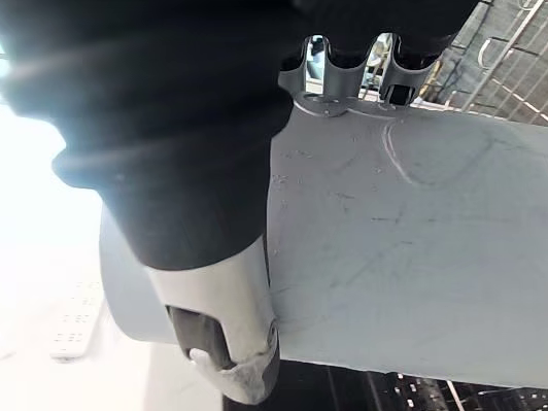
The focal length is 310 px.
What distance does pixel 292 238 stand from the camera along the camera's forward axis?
3.23 inches

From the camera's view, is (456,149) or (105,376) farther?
(105,376)

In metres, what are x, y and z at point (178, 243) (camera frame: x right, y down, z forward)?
(-0.019, 0.008, 0.061)

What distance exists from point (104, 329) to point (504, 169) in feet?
2.54

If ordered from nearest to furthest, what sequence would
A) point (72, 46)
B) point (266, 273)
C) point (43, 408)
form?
point (72, 46)
point (266, 273)
point (43, 408)

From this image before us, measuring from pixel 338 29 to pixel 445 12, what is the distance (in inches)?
0.92

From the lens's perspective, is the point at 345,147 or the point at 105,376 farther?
the point at 105,376

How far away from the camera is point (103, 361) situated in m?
0.62

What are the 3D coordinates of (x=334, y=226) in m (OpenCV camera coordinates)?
(0.016, 0.005, 0.081)

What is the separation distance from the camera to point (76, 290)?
711 mm

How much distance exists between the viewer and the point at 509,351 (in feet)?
0.28

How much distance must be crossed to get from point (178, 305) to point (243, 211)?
0.03m

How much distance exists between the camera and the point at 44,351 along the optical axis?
607 mm

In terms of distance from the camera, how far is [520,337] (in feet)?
0.27

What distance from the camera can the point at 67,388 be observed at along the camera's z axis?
574 mm

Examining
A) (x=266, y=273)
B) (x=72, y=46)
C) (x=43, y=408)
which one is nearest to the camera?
(x=72, y=46)

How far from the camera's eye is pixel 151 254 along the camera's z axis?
62mm

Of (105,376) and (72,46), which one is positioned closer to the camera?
(72,46)

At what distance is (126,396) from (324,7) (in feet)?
2.41

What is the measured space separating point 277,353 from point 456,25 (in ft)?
0.30

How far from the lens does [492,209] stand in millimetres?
83

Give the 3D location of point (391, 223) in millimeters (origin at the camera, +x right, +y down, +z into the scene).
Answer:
(31, 5, 81)

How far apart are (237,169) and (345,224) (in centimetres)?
3.8
